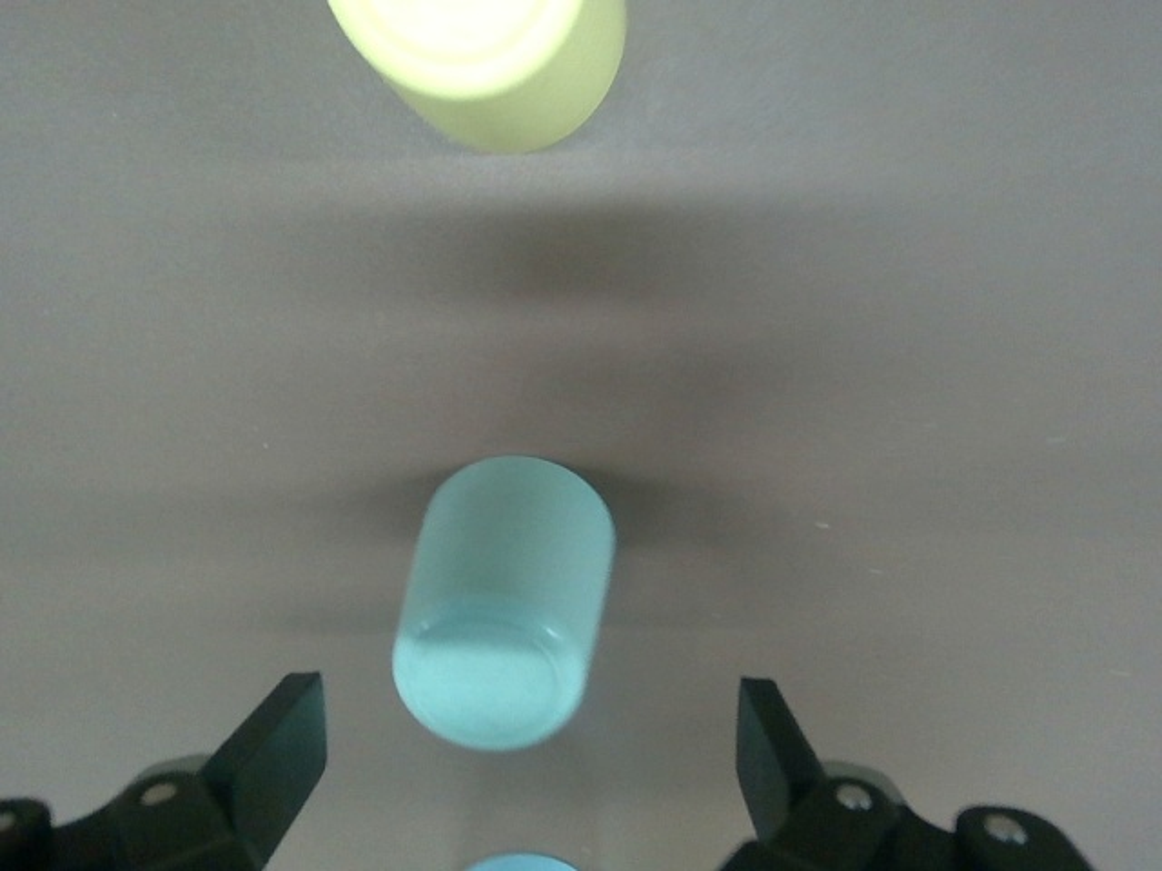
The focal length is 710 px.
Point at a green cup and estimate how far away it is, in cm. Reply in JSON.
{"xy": [503, 608], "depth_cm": 19.5}
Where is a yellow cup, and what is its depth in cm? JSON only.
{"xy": [482, 55], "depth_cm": 14.6}
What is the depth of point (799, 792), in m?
0.113
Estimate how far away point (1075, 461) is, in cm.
26.3
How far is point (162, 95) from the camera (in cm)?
22.2
